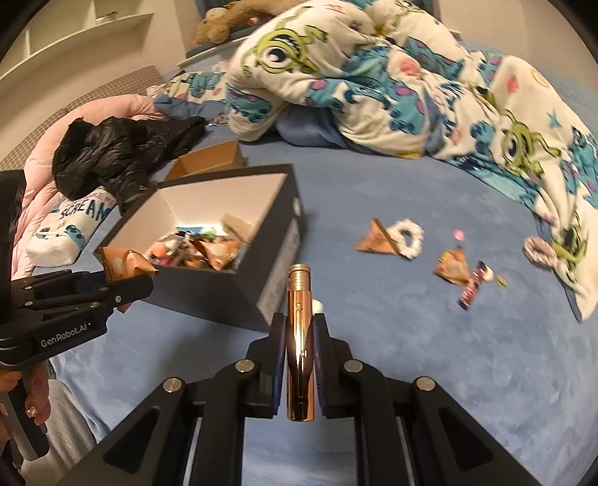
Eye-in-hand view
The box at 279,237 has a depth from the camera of 28.6 cm.
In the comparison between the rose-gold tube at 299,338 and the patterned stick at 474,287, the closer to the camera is the rose-gold tube.
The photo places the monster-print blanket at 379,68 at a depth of 47.0 cm.
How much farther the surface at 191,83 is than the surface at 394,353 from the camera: 83.6 cm.
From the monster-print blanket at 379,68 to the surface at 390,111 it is 14.1 cm.
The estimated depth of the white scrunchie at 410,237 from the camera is 34.4 cm.
